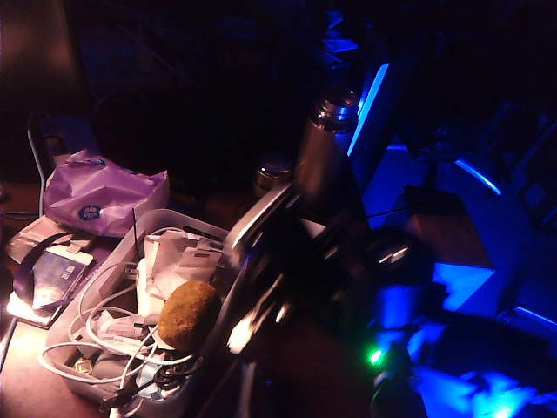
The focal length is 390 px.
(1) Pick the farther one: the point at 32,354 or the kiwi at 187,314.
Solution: point at 32,354
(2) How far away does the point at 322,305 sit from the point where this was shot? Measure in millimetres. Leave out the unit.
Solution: 341
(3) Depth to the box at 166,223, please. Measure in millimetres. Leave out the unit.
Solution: 541
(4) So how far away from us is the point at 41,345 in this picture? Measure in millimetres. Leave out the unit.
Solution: 469
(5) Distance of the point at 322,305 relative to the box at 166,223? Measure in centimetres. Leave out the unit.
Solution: 28.7
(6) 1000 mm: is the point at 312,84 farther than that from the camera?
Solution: nope
